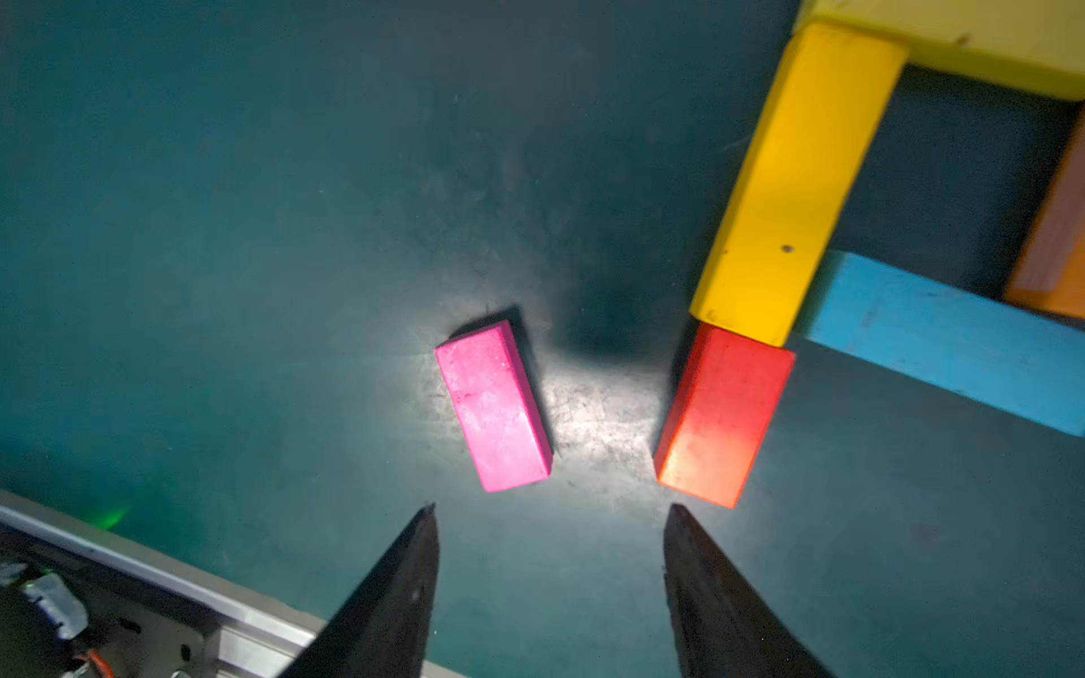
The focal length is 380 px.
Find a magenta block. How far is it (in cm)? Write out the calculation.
Position in the image: (480, 363)
Opposite edges: (470, 333), (521, 485)
Apparent size = √((521 - 470)² + (485 - 333)²) = 160 px
True size ≈ 6.0 cm
Depth = focal length × true size / apparent size = 380 × 6.0 / 160 = 14.2 cm
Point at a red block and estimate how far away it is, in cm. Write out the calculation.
Position in the image: (732, 385)
Opposite edges: (693, 495), (749, 338)
Apparent size = √((749 - 693)² + (495 - 338)²) = 167 px
True size ≈ 5.8 cm
Depth = focal length × true size / apparent size = 380 × 5.8 / 167 = 13.2 cm
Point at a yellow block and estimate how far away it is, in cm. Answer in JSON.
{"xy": [842, 66], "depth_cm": 11.9}
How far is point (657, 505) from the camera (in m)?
0.16
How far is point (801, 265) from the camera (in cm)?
12.8
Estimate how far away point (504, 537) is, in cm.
17.5
